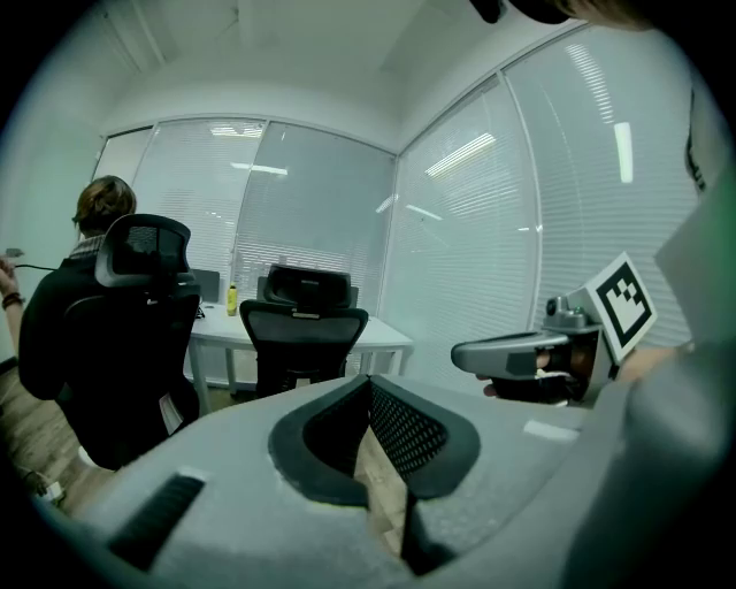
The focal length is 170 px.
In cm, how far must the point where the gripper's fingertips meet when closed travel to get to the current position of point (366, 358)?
155.2

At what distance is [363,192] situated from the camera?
1.411m

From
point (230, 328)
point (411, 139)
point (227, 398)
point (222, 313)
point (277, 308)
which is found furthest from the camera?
point (411, 139)

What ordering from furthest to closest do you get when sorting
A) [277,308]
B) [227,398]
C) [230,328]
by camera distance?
[227,398]
[230,328]
[277,308]

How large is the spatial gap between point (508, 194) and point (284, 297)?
3.328 ft

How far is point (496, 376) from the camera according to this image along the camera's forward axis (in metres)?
0.116

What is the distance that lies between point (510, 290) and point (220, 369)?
201.2cm

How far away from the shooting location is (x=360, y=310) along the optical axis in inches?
28.18

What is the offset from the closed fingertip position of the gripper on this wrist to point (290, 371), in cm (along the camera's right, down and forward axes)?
(-38.7, 32.5, 64.4)

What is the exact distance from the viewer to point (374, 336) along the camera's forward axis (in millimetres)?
1058

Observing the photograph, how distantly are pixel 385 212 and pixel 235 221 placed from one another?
1.260m

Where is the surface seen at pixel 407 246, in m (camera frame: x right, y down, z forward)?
(0.287, -0.342, 1.252)

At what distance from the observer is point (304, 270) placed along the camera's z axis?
556 mm

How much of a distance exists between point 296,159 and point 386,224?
0.972 metres

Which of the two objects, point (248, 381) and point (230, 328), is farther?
point (248, 381)

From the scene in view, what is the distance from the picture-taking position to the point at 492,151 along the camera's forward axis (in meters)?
0.603

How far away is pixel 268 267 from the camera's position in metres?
1.208

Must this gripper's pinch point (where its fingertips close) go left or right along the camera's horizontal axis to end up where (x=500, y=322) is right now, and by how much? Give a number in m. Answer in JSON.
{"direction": "right", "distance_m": 0.526}

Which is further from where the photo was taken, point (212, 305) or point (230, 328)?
point (212, 305)

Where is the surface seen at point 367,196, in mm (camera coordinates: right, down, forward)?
(-15, -859, 1426)

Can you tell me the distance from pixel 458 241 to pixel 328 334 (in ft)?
2.592

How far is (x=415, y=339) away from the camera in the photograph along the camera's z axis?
1.078 meters

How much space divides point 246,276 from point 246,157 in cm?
98.0

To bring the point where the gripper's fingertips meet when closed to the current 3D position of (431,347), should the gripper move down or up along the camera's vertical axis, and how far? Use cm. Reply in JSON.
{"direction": "down", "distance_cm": 26.7}

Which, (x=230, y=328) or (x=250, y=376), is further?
(x=250, y=376)

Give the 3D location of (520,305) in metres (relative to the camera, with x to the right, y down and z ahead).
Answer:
(0.571, 0.048, 0.533)

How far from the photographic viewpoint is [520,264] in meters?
0.540
